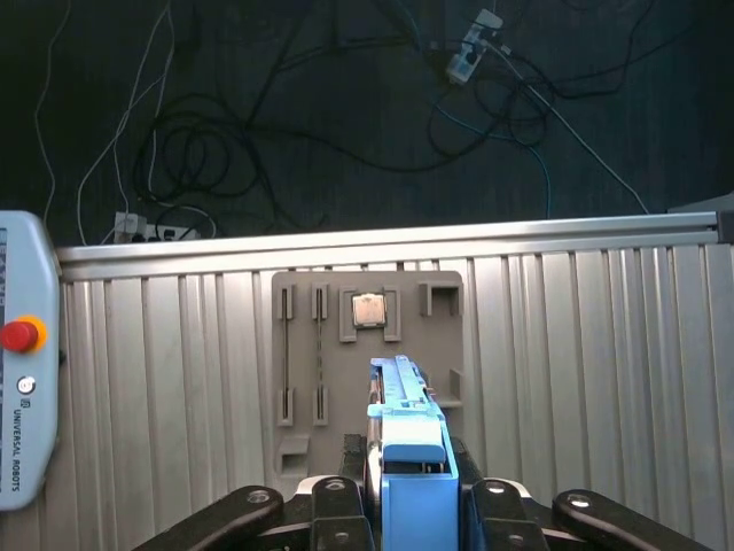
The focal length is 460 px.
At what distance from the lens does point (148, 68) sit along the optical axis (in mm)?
1295

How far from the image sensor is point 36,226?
45.6 cm

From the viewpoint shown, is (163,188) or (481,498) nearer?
(481,498)

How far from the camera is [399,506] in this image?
118 mm

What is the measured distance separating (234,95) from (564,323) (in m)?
1.152

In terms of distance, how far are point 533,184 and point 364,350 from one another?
41.71 inches

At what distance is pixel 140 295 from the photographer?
1.605ft

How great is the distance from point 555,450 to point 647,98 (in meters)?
1.300

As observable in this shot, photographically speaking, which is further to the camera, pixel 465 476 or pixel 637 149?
pixel 637 149

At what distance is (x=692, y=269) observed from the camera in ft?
1.729

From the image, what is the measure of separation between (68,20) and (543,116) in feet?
4.633

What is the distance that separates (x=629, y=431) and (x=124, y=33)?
154.5 cm

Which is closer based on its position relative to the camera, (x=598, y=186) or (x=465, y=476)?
(x=465, y=476)

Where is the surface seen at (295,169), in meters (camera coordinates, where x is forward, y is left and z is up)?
(1.308, 0.206, 0.321)

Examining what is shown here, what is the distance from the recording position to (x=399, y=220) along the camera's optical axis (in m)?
1.323

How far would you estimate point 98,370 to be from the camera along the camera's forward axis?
485 mm

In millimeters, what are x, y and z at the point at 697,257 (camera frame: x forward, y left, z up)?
(528, -389, 27)

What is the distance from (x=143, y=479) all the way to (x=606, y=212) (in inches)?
53.60

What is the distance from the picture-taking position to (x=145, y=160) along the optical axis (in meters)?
1.286

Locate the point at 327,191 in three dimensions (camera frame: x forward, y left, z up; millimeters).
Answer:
(1312, 114, 259)

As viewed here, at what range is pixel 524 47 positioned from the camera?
1.352 metres

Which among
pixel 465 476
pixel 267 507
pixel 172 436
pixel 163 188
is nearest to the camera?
pixel 267 507

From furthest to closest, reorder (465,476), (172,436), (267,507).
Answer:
(172,436)
(465,476)
(267,507)
